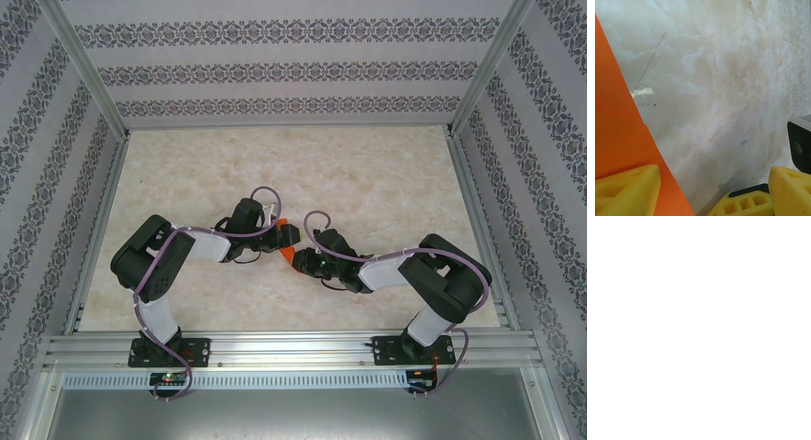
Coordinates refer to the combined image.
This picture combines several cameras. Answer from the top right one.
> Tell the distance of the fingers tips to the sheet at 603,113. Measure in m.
0.062 m.
